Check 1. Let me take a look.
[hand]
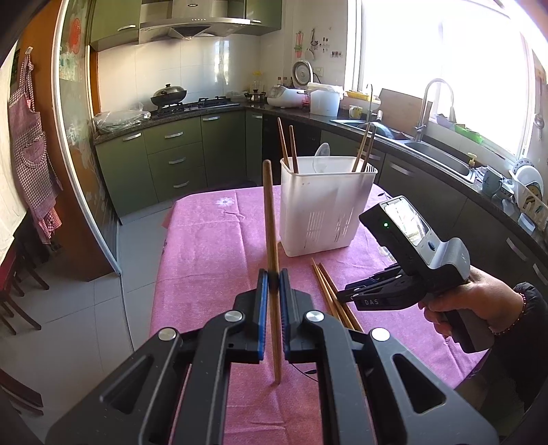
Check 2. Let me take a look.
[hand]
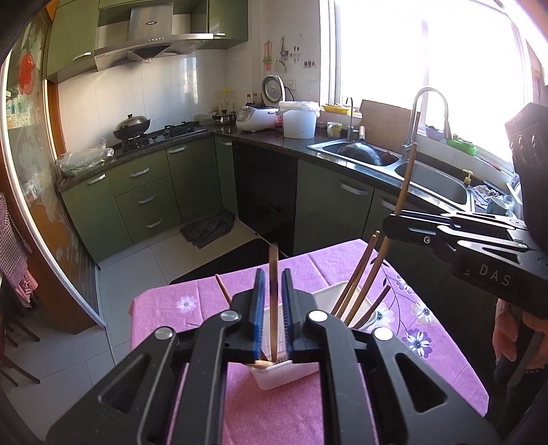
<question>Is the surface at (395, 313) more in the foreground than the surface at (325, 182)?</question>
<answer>yes</answer>
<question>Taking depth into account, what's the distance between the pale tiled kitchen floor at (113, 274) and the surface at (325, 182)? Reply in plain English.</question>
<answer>The distance from the pale tiled kitchen floor at (113, 274) to the surface at (325, 182) is 164 cm.</answer>
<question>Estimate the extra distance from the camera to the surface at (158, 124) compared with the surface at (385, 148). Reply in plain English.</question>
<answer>The distance from the camera to the surface at (158, 124) exceeds that to the surface at (385, 148) by 58 cm.</answer>
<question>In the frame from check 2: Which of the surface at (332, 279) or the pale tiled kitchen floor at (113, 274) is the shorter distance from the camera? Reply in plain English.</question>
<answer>In the comparison between the surface at (332, 279) and the pale tiled kitchen floor at (113, 274), the closer to the camera is the surface at (332, 279).</answer>
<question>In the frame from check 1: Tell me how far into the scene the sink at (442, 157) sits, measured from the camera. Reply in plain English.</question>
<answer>Along the camera's viewing axis, the sink at (442, 157) is 83 cm out.</answer>
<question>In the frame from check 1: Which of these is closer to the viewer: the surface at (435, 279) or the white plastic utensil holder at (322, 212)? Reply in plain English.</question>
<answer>Weighing the surface at (435, 279) against the white plastic utensil holder at (322, 212) for camera distance, the nearer is the surface at (435, 279).</answer>
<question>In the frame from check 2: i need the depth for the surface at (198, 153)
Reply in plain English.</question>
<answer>The depth of the surface at (198, 153) is 150 cm.</answer>
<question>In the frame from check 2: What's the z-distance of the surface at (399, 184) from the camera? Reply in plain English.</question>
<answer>The camera is separated from the surface at (399, 184) by 64 cm.</answer>
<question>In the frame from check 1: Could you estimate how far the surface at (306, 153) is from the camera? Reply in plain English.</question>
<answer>In camera coordinates, the surface at (306, 153) has a depth of 121 cm.</answer>
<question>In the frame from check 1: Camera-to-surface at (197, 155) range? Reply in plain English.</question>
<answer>Along the camera's viewing axis, the surface at (197, 155) is 162 cm out.</answer>
